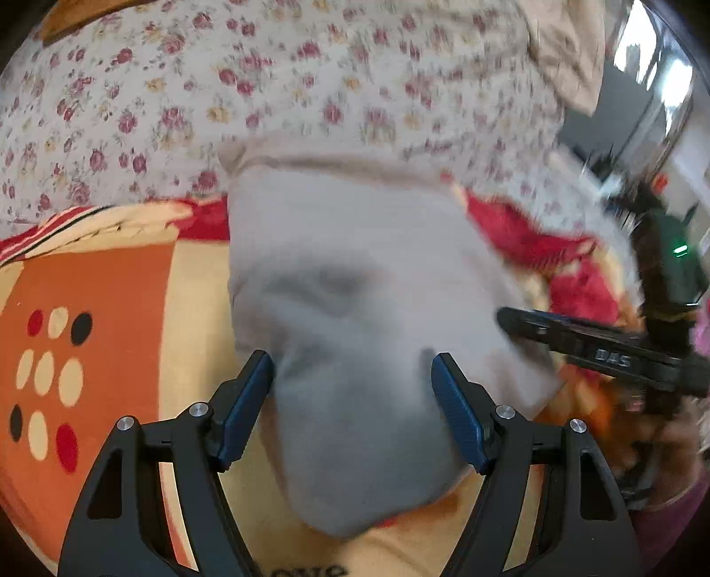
Less than 12 centimeters from the camera: is that where pixel (x=389, y=474) is? Yep
Less than 6.5 centimeters from the camera: is that where pixel (x=239, y=498) is? Nope
Less than 10 centimeters from the camera: is that where pixel (x=125, y=228) is? Nope
Less than 20 centimeters from the camera: is that where pixel (x=368, y=374) is? Yep
Less than 10 centimeters from the camera: is that where pixel (x=209, y=75) is? Nope
Less than 4 centimeters from the camera: is that where pixel (x=391, y=478) is? Nope
